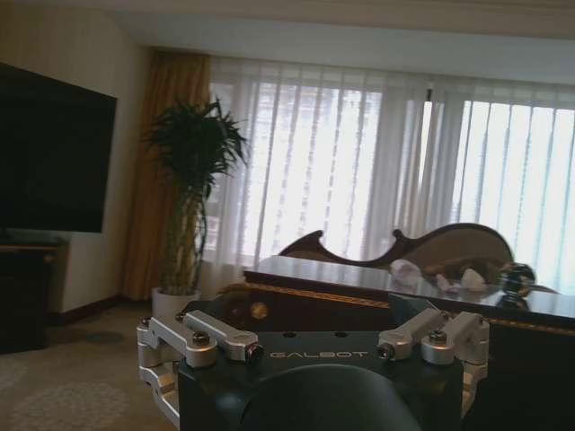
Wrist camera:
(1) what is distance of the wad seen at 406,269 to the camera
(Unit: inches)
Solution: 39.6in
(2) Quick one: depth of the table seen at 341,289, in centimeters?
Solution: 90.6cm
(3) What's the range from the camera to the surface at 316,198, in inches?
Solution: 123.9in
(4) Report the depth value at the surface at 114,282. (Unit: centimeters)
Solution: 307.4cm
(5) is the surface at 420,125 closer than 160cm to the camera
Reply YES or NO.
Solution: NO
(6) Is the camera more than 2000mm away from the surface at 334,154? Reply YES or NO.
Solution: YES
